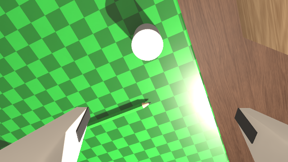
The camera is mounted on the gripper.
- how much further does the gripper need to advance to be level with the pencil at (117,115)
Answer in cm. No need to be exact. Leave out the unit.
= 13
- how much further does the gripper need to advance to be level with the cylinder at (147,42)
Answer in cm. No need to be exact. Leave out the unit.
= 10
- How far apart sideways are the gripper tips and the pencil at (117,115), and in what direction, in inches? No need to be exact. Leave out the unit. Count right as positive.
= -2
